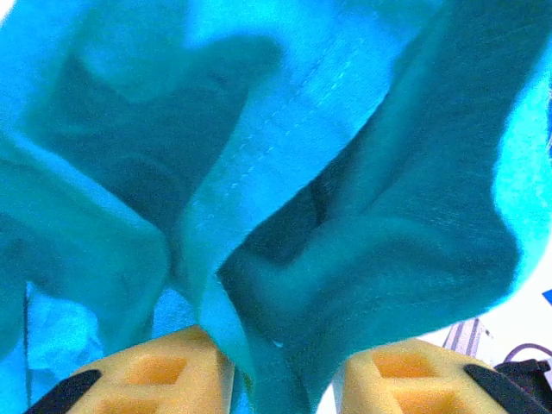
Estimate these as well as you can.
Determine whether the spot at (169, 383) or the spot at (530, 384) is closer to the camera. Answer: The spot at (169, 383)
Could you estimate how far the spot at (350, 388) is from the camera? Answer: Approx. 6.5 centimetres
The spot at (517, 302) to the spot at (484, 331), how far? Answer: Approx. 8.6 centimetres
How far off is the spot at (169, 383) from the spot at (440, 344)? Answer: Approx. 59.0 centimetres
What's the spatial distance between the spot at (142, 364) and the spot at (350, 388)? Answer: Approx. 4.2 centimetres
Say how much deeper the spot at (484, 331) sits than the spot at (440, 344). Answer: Approx. 12.2 centimetres
